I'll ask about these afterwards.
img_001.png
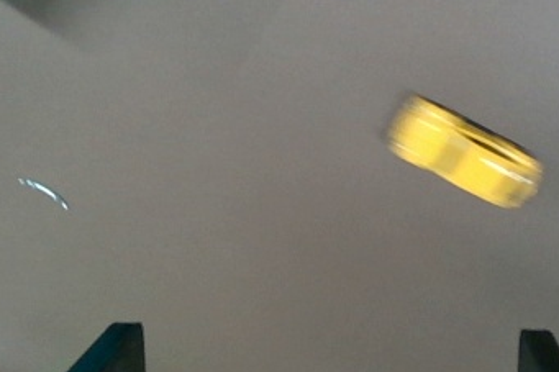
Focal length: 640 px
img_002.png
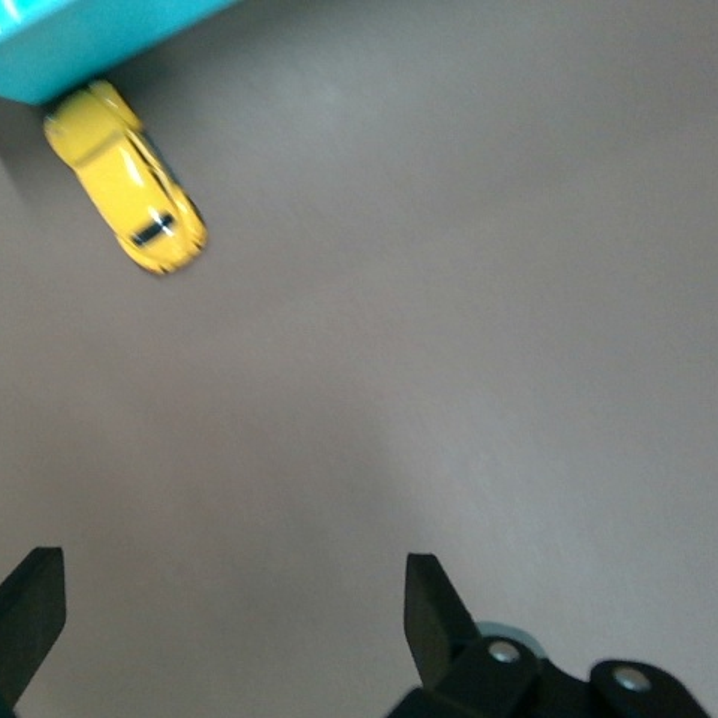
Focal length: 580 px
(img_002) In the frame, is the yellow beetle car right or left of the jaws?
Left
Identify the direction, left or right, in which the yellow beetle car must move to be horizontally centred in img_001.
Left
